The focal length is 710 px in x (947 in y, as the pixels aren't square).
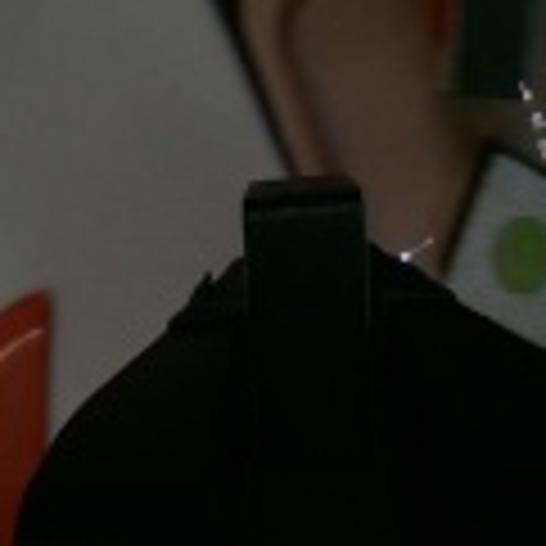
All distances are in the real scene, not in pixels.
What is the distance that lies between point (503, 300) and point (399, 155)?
0.049 meters

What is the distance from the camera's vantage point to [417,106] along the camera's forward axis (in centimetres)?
23.1

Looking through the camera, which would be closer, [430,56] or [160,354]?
[160,354]

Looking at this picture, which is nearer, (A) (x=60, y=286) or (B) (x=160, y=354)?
(B) (x=160, y=354)

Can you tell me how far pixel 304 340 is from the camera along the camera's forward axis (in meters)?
0.094

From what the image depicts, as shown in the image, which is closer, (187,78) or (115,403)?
(115,403)

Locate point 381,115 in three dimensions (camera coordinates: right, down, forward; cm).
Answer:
(3.6, -3.9, 23.2)

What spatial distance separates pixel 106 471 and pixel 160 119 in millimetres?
165

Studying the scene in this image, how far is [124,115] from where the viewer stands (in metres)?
0.231

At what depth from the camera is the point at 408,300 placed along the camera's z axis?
115 mm

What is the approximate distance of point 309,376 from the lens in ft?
0.311

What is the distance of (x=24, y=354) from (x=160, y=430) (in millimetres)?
176

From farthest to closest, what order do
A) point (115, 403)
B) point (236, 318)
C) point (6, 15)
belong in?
point (6, 15) → point (236, 318) → point (115, 403)

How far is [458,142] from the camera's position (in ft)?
0.766

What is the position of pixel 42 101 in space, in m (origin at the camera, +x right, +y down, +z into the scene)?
(-0.076, -0.042, 0.230)

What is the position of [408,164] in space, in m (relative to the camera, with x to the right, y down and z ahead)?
(0.045, -0.027, 0.235)

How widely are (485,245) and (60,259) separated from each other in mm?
141

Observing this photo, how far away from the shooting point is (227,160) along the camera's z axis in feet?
0.767

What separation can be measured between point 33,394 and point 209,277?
0.071 metres

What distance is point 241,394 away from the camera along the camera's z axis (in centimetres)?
10.1

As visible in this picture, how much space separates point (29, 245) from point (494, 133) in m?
0.159

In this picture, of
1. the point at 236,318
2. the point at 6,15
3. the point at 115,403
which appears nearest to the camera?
the point at 115,403

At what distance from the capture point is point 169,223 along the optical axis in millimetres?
237
